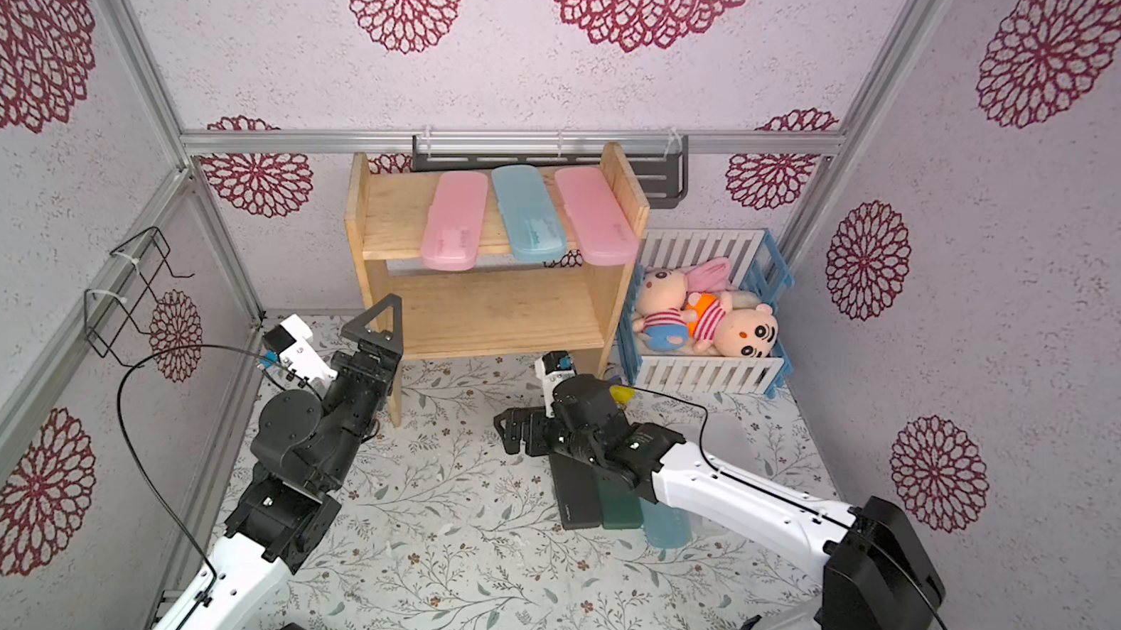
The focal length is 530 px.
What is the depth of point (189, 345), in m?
1.02
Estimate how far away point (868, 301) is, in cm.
93.7
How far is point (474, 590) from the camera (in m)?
0.84
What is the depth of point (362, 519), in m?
0.92
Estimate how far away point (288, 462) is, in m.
0.46
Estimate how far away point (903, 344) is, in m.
0.86
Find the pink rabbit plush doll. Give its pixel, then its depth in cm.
(662, 323), 107.0 cm
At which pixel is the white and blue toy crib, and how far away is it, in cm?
(760, 275), 115.4 cm
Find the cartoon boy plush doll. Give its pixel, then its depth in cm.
(716, 328), 105.1 cm
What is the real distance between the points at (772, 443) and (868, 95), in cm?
62.3
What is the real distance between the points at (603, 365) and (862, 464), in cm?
49.6
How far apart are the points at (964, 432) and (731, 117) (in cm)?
62.0
